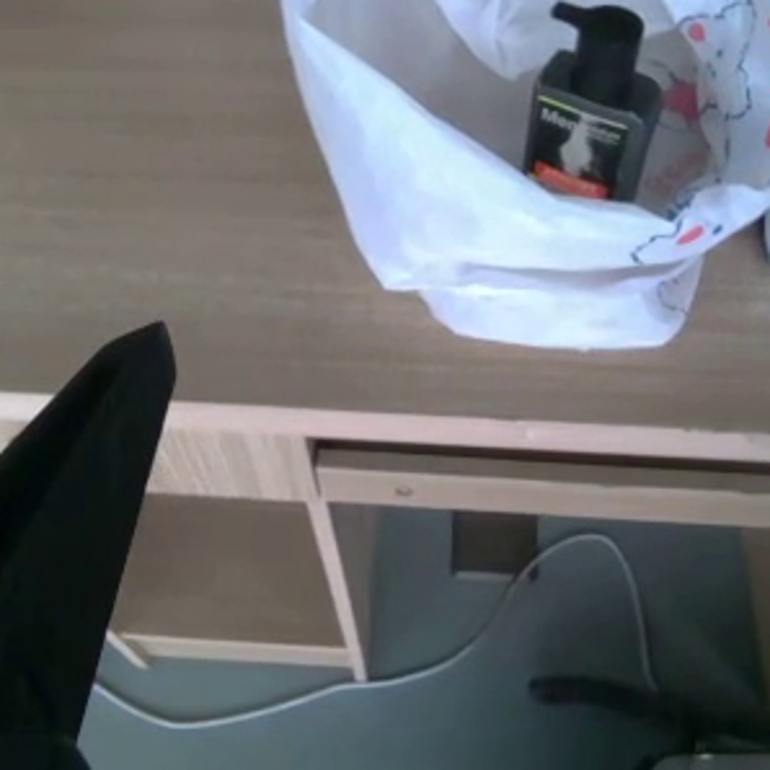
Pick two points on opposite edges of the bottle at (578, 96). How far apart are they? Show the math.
Actual size ≈ 6.2 cm
Endpoints: (535, 88), (656, 112)
Size in pixels = √((656 − 535)² + (112 − 88)²) = 123 px
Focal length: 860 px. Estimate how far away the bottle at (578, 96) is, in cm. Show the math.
Distance = focal length × actual size ÷ size in pixels = 860 × 6.2 ÷ 123 = 43.3 cm
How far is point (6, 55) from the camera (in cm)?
60.5
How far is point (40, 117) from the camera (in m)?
0.57
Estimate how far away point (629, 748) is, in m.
1.02
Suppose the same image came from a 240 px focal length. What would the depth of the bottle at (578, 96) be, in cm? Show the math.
Distance = focal length × actual size ÷ size in pixels = 240 × 6.2 ÷ 123 = 12.1 cm
